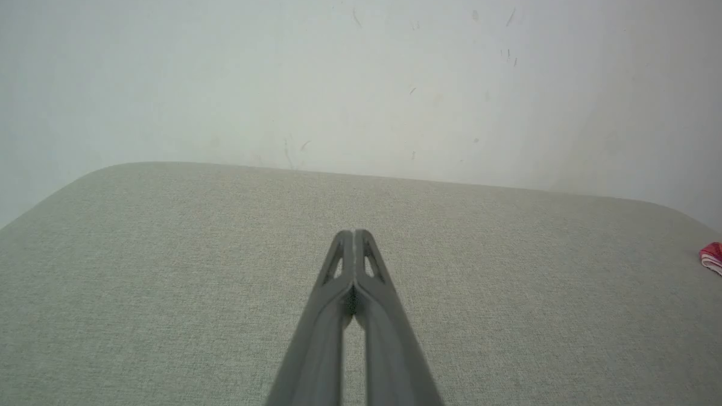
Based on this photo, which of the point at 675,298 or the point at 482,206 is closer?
the point at 675,298

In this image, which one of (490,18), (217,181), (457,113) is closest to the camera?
(217,181)

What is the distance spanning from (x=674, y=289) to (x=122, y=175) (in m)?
0.737

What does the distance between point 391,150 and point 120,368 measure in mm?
553

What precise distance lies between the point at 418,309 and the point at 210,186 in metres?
0.326

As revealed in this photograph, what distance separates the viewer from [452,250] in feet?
1.054

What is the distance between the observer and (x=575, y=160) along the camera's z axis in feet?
2.146

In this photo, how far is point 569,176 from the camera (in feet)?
2.218

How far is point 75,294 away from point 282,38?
480 millimetres

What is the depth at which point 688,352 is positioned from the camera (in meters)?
0.241

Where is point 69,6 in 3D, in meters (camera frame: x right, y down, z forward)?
(-0.505, -0.342, 0.494)

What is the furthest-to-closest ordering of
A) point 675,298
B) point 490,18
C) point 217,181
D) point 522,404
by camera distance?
point 490,18
point 217,181
point 675,298
point 522,404

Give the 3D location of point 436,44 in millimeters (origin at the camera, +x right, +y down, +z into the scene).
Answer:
(135, -284, 537)

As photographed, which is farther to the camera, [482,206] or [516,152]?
[516,152]

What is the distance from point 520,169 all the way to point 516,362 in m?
0.546

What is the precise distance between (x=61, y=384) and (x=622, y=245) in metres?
0.582

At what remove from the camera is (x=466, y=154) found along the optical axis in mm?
646

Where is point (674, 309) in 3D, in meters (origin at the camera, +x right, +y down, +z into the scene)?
(0.326, 0.110, 0.281)

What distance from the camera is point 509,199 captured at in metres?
0.462

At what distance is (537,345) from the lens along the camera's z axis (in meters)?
0.232

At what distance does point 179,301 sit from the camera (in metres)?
0.235

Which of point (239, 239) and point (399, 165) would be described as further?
point (399, 165)

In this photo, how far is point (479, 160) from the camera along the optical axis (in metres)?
0.652
